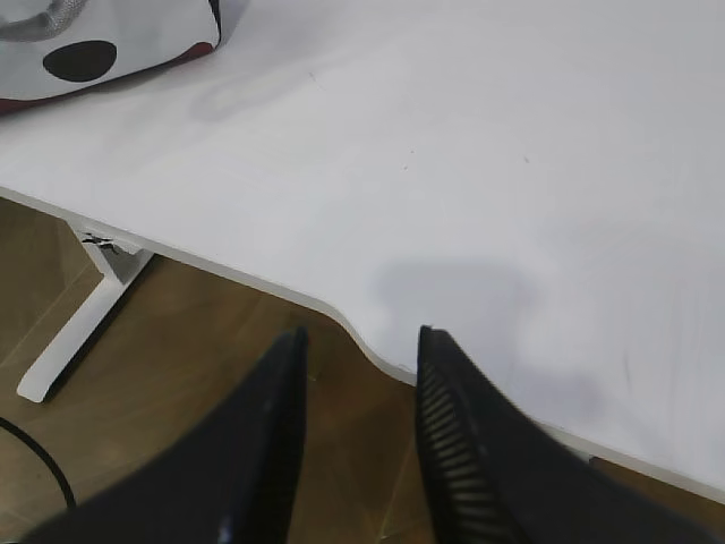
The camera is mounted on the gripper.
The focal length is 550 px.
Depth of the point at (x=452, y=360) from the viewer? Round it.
10 centimeters.
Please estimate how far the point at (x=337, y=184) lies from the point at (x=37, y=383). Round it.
107 centimeters.
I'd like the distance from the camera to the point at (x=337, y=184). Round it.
42 centimeters.
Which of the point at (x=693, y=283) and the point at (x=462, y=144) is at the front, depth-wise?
The point at (x=693, y=283).
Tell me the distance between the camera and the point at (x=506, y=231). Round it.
38 centimeters.
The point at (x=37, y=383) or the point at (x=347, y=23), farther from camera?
The point at (x=37, y=383).
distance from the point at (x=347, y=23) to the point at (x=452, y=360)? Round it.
51 centimeters.
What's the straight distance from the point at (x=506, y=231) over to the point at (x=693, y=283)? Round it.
12 centimeters.
